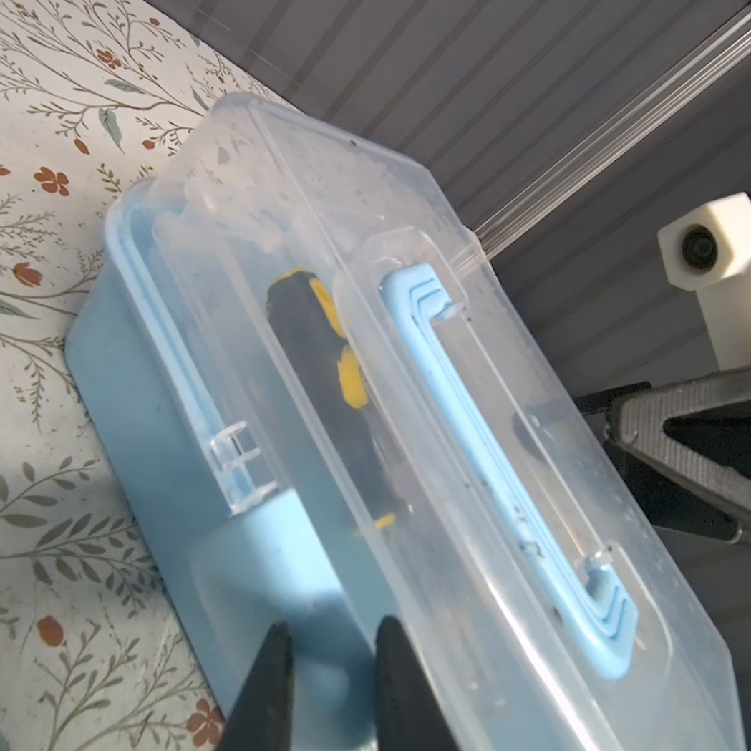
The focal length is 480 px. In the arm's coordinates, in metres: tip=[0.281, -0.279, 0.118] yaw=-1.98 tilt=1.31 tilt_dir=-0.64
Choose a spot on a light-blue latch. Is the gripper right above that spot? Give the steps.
Light-blue latch: at (315, 581)
Spot straight below the gripper: (106, 732)
Offset right in the image: about -0.002 m
Offset up in the image: about 0.013 m
Image right, in the arm's axes = (cos(yaw), sin(yaw)) = (cos(-1.98), sin(-1.98)) = (-0.398, -0.917)
Image up, in the arm's axes = (-sin(yaw), cos(yaw)) = (0.917, -0.398)
Move = offset right * image right + offset up * image up = -0.002 * (-0.398, -0.917) + 0.013 * (0.917, -0.398) = (0.013, -0.003) m
Goal = tip + move = (0.281, -0.279) + (0.013, -0.003) = (0.294, -0.282) m
Length of the move = sqrt(0.013^2 + (-0.003)^2) = 0.013 m
Lined up (within 0.02 m)? 0.013 < 0.02, so yes
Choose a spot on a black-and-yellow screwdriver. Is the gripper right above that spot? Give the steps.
Black-and-yellow screwdriver: at (315, 329)
Spot straight below the gripper: (106, 732)
Offset right in the image: about -0.016 m, ignoring height (the point only appears right of the landing spot because of the viewpoint)
Offset up in the image: about 0.066 m
Image right, in the arm's axes = (cos(yaw), sin(yaw)) = (cos(-1.98), sin(-1.98)) = (-0.398, -0.917)
Image up, in the arm's axes = (-sin(yaw), cos(yaw)) = (0.917, -0.398)
Move = offset right * image right + offset up * image up = -0.016 * (-0.398, -0.917) + 0.066 * (0.917, -0.398) = (0.067, -0.012) m
Goal = tip + move = (0.281, -0.279) + (0.067, -0.012) = (0.348, -0.291) m
Length of the move = sqrt(0.067^2 + (-0.012)^2) = 0.068 m
Lined up (within 0.02 m)? 0.068 >= 0.02, so no
